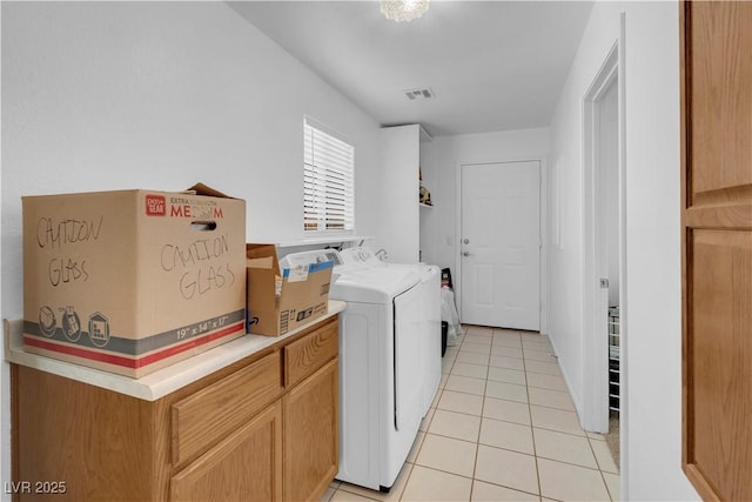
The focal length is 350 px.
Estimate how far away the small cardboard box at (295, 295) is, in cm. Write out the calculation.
Edge pixels: (273, 244), (273, 336)
Real size ≈ 31.3 cm
Apparent size = 336 − 244 = 92 px
Distance from the camera = focal length × real size ÷ apparent size = 350 × 31.3 ÷ 92 = 119.1 cm
